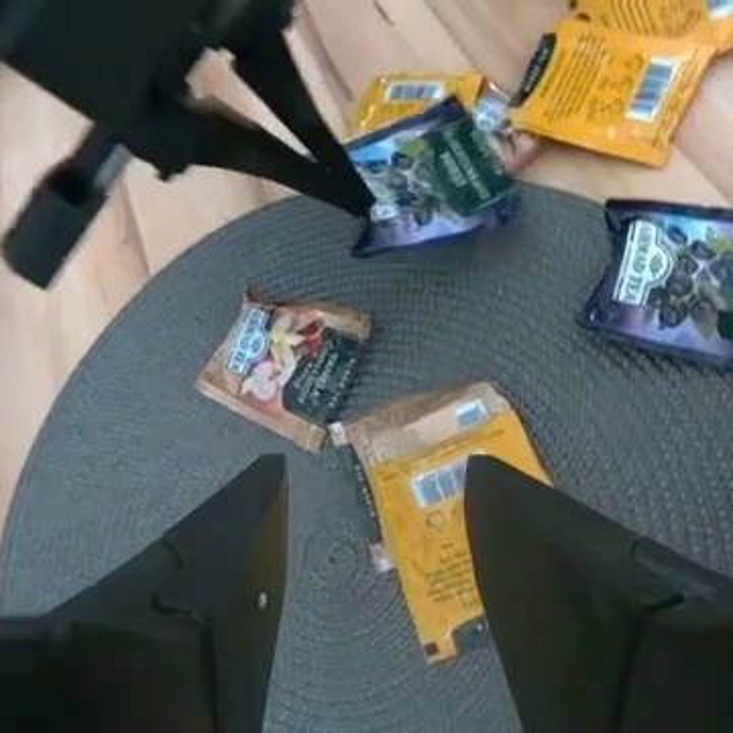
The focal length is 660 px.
**Question:** In a top-to-bottom list of what's in the photo, would the yellow packet located at (613, 80) be placed after the dark tea packet located at (699, 292)?
**Answer:** no

**Question:** Which direction, right or left, would a camera pan that heads toward the dark tea packet located at (699, 292)?
**Answer:** right

**Question:** If this picture were rotated 90 degrees clockwise, which of the dark tea packet located at (699, 292) or the yellow packet located at (613, 80) would be further left?
**Answer:** the dark tea packet

**Question:** Would turning the camera right reduce the error in centring the dark tea packet located at (699, 292)?
**Answer:** yes

